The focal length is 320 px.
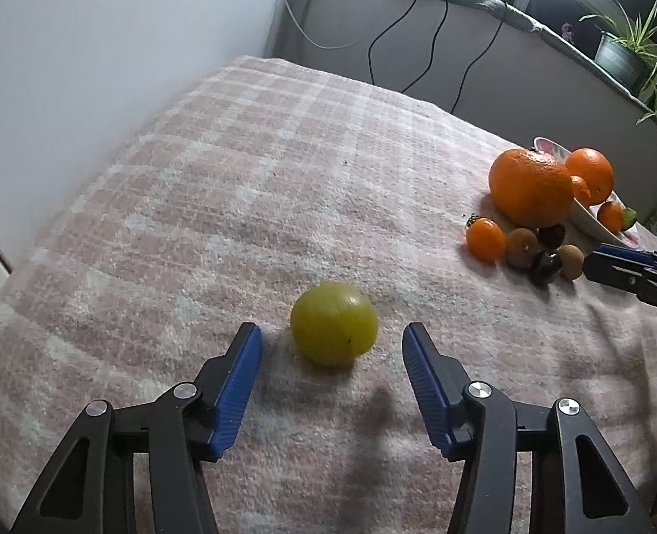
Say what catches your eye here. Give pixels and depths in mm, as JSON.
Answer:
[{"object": "blanket", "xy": [236, 163], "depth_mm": 191}]

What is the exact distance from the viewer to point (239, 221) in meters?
0.162

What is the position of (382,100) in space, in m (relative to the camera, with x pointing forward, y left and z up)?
(0.309, -0.059, 0.182)

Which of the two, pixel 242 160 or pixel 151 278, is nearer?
pixel 151 278

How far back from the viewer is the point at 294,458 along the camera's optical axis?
101mm

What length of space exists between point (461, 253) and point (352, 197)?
0.077 metres

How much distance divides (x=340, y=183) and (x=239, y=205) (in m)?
0.069

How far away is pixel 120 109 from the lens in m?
0.185

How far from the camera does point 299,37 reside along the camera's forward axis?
51.6cm

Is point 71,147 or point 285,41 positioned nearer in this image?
point 71,147

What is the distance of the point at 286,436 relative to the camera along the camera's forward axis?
10.5 cm

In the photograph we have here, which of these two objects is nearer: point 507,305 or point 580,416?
point 580,416

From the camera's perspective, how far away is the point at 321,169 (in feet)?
0.670

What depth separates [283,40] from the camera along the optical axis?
1.700ft

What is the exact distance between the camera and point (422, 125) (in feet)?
0.956

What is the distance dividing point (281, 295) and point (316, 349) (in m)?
0.038

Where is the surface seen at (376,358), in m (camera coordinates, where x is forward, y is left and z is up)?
(0.133, -0.021, -0.040)
